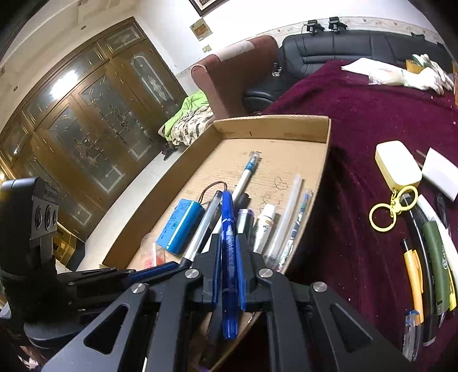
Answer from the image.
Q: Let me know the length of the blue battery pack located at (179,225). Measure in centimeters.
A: 6.6 cm
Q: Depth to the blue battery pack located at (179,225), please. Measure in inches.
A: 7.5 in
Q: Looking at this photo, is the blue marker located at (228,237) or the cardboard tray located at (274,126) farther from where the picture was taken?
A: the cardboard tray
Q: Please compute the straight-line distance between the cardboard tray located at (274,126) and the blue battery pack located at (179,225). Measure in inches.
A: 7.3 in
